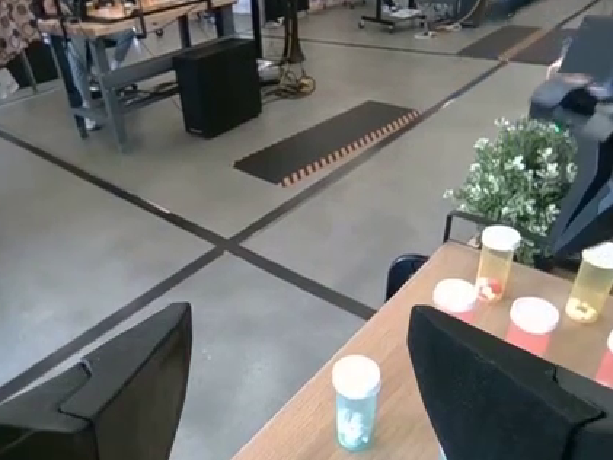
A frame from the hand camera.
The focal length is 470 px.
camera depth of the spot at (69, 80)	11.3 ft.
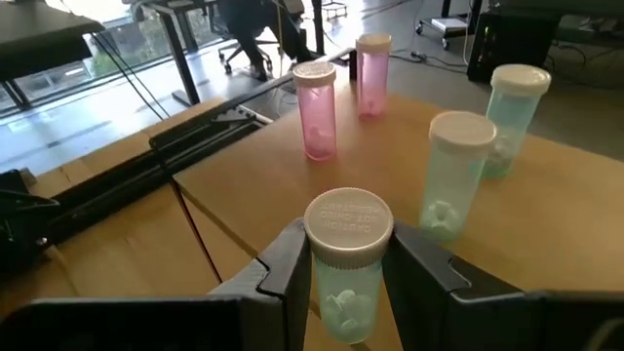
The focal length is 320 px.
camera depth of the spot at (202, 245)	1.2 ft.
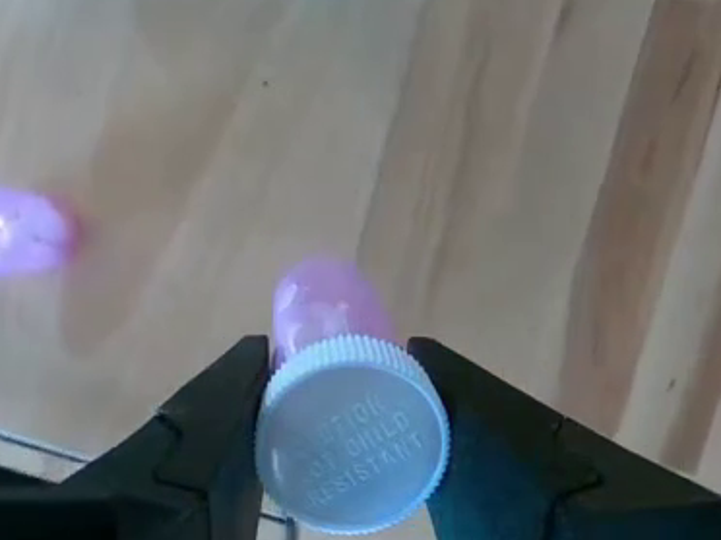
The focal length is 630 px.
camera depth of the spot at (214, 101)	0.6 ft.
